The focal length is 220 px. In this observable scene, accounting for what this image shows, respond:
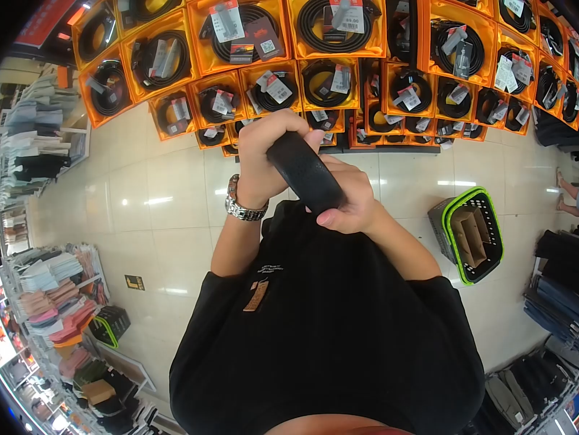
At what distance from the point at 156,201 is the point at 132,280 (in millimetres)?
917

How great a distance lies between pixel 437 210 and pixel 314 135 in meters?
1.311

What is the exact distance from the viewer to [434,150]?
4.060 ft

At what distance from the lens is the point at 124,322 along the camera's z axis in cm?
180.5

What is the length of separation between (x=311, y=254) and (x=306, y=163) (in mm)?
160

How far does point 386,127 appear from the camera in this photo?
76.8 cm

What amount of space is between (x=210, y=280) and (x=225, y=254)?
0.065 meters

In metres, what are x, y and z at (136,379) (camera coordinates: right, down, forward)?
(-1.897, 1.902, 1.664)

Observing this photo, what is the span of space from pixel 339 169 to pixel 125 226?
2.245 metres

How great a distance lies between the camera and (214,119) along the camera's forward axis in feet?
1.877

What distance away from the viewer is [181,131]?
584mm

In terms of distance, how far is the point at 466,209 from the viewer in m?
1.075

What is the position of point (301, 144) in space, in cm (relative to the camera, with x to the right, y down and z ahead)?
(1.0, -6.4, 19.0)

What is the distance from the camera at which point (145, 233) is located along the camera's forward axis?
1753 mm

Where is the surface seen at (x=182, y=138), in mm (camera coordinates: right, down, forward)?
(-789, -580, 1438)

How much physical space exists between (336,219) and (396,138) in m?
1.068

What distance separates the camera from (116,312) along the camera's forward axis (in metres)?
1.776

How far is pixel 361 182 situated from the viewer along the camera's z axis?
21.8cm
